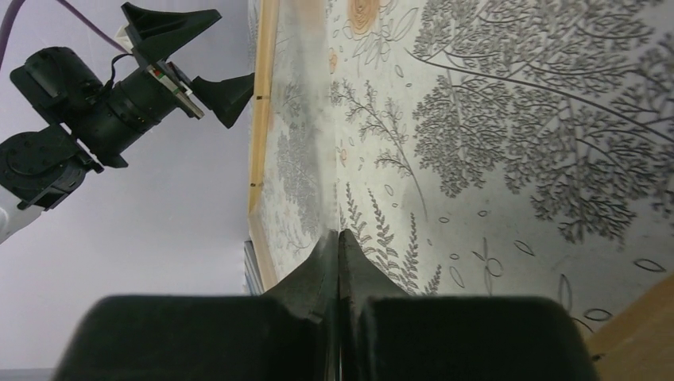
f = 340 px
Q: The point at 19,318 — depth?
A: Depth: 56.8 centimetres.
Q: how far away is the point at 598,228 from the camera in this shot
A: It's roughly 8.9 centimetres from the lens.
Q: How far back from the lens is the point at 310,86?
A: 28.0 centimetres or so.
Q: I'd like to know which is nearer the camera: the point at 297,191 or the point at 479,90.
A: The point at 479,90 is closest.
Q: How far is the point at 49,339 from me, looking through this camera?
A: 59.8 centimetres from the camera.
